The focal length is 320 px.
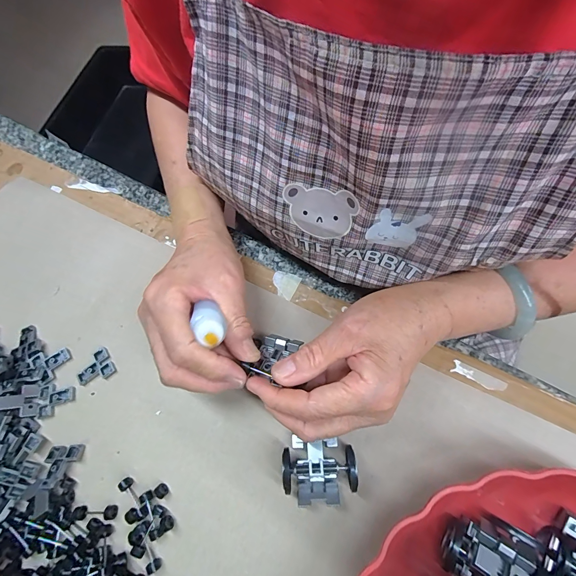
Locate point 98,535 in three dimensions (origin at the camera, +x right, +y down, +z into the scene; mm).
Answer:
(-132, 173, 226)

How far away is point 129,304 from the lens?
30.6cm

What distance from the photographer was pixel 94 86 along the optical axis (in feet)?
2.49

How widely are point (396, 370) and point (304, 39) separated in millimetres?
179

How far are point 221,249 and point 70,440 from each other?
7.75 inches

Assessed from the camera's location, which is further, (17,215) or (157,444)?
(17,215)

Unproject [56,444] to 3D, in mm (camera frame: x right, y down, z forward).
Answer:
(-185, 125, 259)

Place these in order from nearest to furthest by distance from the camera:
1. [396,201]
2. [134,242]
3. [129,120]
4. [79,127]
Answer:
[396,201] < [134,242] < [79,127] < [129,120]

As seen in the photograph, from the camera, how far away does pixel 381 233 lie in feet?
0.71

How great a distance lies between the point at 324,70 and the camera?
0.503 ft

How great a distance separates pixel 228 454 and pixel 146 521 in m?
0.07

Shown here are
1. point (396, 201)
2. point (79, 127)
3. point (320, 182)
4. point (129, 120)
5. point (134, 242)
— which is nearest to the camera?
point (396, 201)

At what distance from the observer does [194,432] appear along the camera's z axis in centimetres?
25.0

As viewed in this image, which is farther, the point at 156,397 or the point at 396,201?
the point at 156,397

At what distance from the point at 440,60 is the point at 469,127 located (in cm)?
3.8

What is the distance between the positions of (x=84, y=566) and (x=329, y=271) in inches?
10.39

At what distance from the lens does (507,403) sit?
233mm

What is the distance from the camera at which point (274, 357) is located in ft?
0.76

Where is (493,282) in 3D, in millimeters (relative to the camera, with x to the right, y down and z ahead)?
(144, -4, 228)

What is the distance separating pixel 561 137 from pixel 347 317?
0.452ft

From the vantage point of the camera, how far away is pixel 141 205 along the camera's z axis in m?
0.36

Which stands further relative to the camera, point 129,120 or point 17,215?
point 129,120

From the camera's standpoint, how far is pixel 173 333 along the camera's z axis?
199mm
